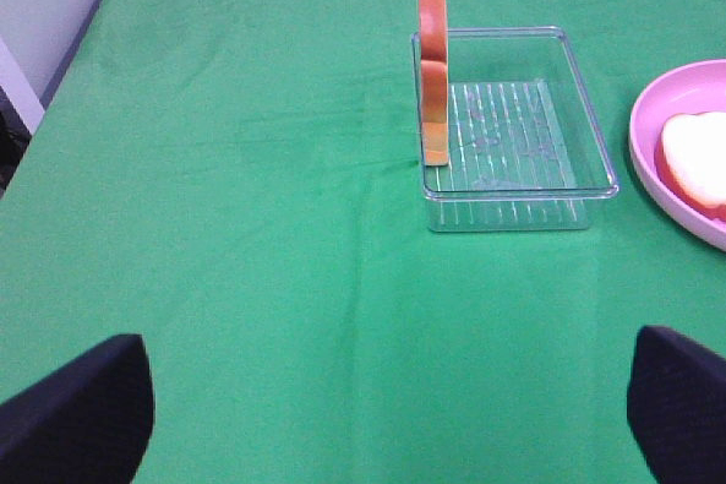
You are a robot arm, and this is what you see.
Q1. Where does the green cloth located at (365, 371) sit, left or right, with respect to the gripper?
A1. left

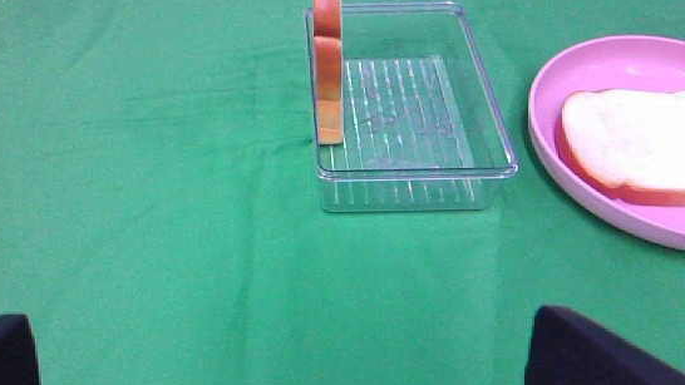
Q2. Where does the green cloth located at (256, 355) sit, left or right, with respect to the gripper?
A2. left

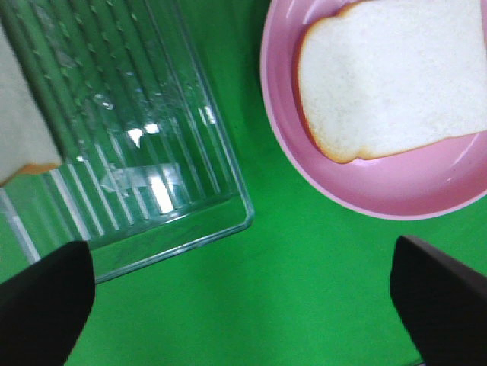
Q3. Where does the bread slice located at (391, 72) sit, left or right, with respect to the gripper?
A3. right

